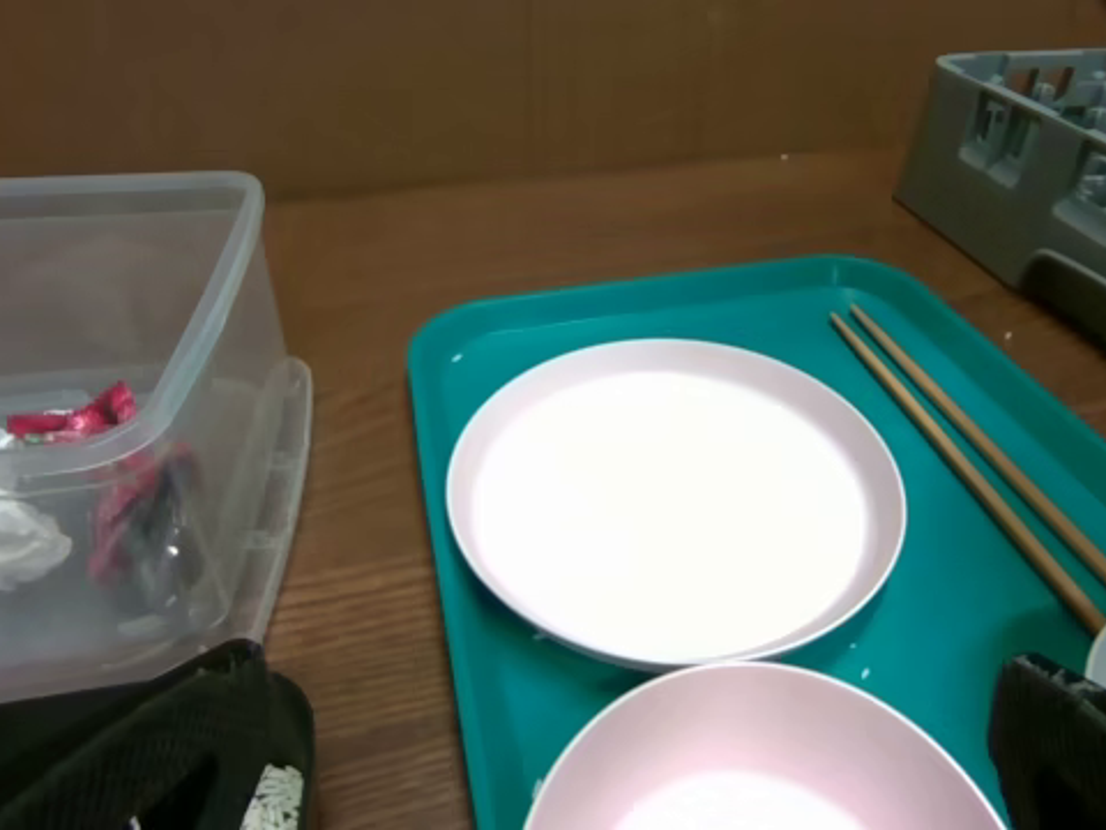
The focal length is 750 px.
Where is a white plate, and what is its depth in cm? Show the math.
Location: (676, 494)
Edges: (452, 526), (896, 476)
Size in pixels = sqrt((896 - 452)^2 + (526 - 476)^2) = 447 px
Actual size: about 18.1 cm
Distance = focal length * actual size / size in pixels = 750 * 18.1 / 447 = 30.4 cm
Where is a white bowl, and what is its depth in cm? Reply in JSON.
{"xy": [743, 745], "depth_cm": 21.4}
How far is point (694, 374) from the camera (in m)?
0.374
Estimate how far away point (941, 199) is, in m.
0.547
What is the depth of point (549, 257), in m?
0.497
